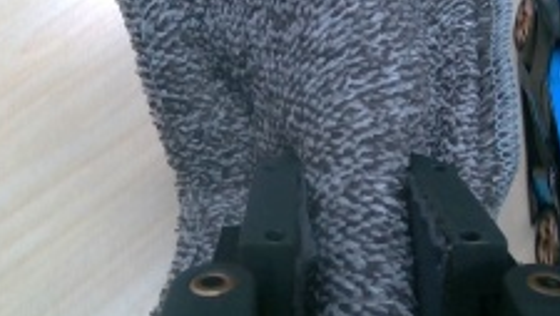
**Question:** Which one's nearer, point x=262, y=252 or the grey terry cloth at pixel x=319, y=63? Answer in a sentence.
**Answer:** Between point x=262, y=252 and the grey terry cloth at pixel x=319, y=63, the one more in the foreground is point x=262, y=252.

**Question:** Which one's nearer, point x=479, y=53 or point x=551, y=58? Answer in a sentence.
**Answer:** Between point x=479, y=53 and point x=551, y=58, the one more in the foreground is point x=479, y=53.

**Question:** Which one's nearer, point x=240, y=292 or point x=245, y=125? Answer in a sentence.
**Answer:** Between point x=240, y=292 and point x=245, y=125, the one more in the foreground is point x=240, y=292.

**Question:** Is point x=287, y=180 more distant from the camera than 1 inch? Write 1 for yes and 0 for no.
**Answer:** 1

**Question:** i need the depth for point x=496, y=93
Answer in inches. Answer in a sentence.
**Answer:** Point x=496, y=93 sits 4.0 inches from the camera.

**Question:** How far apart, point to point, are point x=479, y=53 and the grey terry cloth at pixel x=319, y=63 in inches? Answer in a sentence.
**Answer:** The estimated distance from the grey terry cloth at pixel x=319, y=63 to point x=479, y=53 is 1.3 inches.

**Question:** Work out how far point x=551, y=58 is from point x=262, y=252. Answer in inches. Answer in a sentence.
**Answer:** Between point x=551, y=58 and point x=262, y=252, the distance is 5.9 inches.

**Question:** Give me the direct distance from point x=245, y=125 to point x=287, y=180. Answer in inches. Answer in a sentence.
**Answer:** Measured in 3D, the distance from point x=245, y=125 to point x=287, y=180 is 0.8 inches.

